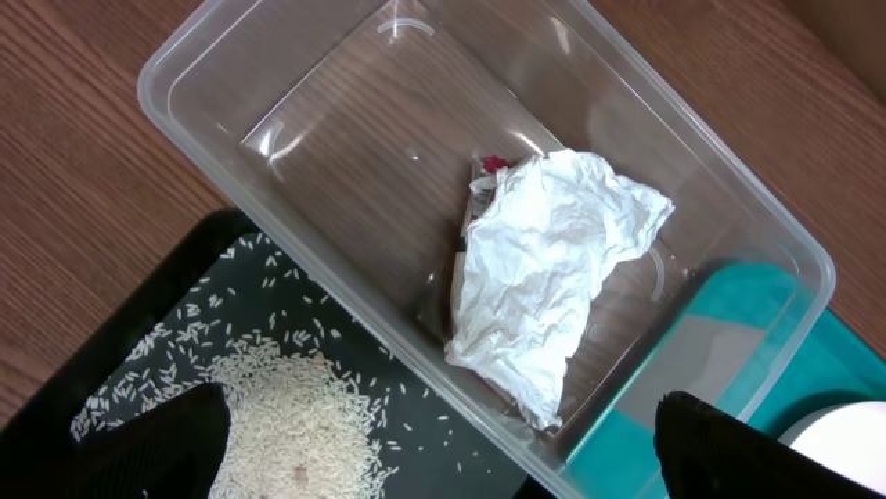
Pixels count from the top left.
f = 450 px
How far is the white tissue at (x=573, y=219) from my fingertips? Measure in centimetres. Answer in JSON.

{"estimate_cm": 20.5}

